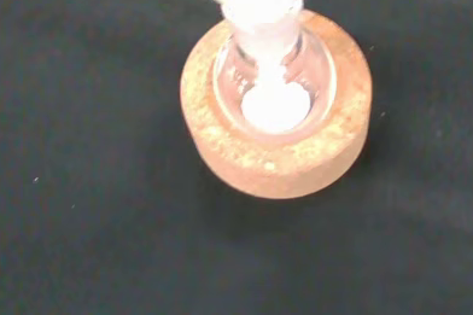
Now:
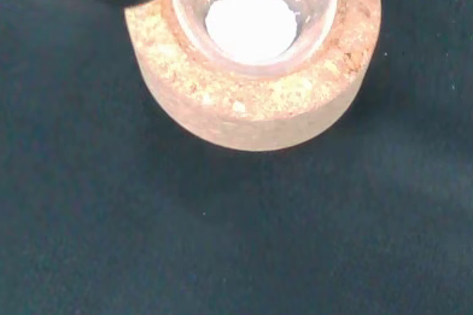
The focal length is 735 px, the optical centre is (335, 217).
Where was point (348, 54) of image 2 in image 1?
[348, 118]
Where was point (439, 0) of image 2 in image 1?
[421, 69]
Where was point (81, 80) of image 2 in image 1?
[155, 160]
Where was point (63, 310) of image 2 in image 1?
out of view
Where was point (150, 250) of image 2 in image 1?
[214, 280]
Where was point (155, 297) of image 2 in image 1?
out of view
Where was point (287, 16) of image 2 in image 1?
[303, 94]
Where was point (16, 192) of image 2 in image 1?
[114, 247]
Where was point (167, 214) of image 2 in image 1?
[225, 252]
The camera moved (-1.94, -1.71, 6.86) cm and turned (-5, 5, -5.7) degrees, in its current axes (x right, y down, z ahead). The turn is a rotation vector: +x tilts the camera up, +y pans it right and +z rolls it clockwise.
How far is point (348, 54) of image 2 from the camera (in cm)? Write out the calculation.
Same point in image 1: (348, 118)
Lens distortion: small
With the camera's turn undone = (348, 118) rotated by (5, -5, 5.7) degrees = (297, 50)
Disparity in x = 297 − 348 = -51 px
Pixels from centre = 297 − 335 = -38 px
Depth = (focal length × move right − pixels from centre × move ahead) ÷ disparity = (735 × (-1.94) − (-38) × 6.86) ÷ (-51) = (-1425.9 − (-260.68)) ÷ (-51) = -1165.22 ÷ (-51) = 22.8 cm
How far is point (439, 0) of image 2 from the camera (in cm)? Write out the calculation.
Same point in image 1: (421, 69)
Lens distortion: small
With the camera's turn undone = (421, 69) rotated by (5, -5, 5.7) degrees = (375, 9)
Disparity in x = 375 − 439 = -64 px
Pixels from centre = 375 − 335 = 40 px
Depth = (focal length × move right − pixels from centre × move ahead) ÷ disparity = (735 × (-1.94) − 40 × 6.86) ÷ (-64) = (-1425.9 − 274.4) ÷ (-64) = -1700.3 ÷ (-64) = 26.6 cm
